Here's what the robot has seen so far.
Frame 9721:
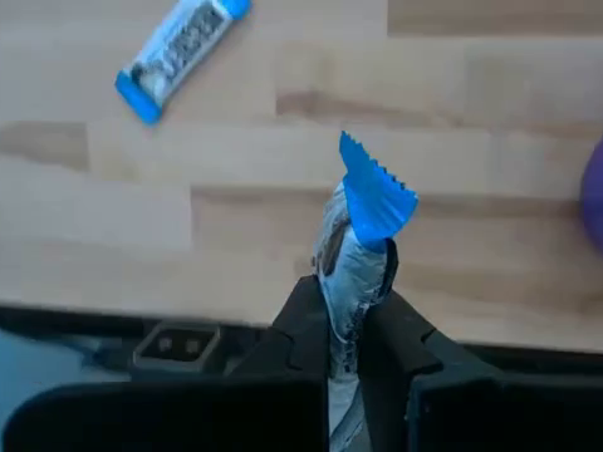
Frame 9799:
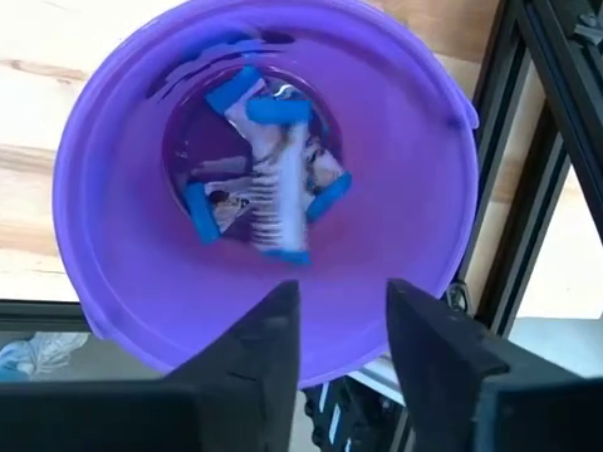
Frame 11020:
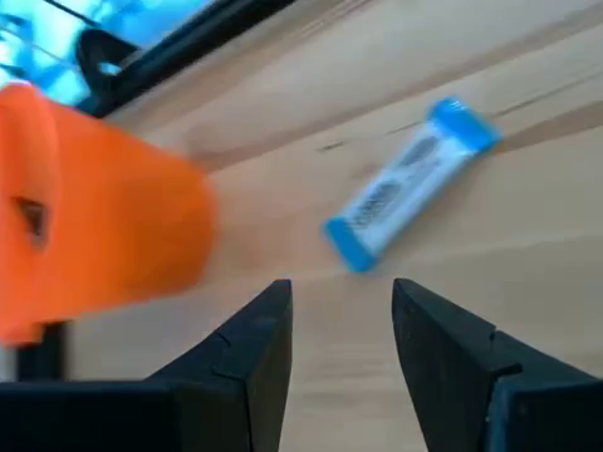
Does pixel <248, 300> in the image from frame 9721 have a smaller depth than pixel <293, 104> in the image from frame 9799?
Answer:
no
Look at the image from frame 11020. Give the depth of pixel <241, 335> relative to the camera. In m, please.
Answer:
0.073 meters
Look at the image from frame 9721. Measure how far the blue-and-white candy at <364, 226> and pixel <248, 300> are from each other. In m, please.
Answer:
0.208 meters
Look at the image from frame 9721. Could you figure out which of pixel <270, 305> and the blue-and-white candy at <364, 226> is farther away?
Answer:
pixel <270, 305>
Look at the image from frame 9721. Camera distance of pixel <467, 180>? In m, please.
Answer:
0.239 meters
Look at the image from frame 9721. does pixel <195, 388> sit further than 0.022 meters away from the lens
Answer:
yes
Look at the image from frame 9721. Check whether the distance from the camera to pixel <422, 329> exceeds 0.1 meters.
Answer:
no
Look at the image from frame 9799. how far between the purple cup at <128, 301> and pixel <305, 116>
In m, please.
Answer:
0.128 meters
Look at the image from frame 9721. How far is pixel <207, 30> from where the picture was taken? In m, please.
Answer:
0.233 meters
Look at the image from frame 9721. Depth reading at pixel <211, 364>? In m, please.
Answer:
0.249 meters
